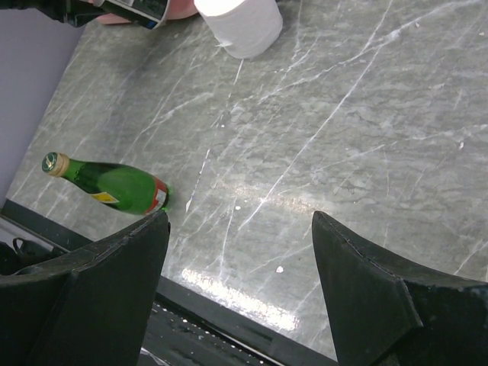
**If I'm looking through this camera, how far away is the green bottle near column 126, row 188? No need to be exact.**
about 41 cm

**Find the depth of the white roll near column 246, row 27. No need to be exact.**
about 45 cm

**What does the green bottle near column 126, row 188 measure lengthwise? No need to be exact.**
about 19 cm

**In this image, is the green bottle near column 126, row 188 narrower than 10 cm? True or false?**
true

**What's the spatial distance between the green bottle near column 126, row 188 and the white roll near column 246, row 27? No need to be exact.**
about 30 cm

